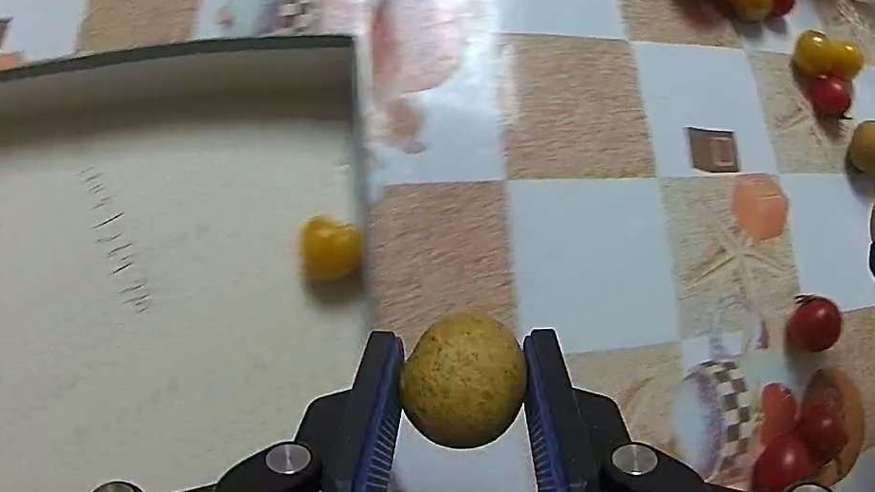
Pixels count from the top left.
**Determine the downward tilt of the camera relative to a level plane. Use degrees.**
75°.

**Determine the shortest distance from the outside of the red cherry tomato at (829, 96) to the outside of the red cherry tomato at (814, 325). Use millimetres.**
95 mm.

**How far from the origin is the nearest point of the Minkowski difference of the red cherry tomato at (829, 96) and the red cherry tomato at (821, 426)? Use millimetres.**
136 mm.

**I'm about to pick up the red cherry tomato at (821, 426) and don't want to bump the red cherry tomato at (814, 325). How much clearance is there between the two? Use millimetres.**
23 mm.

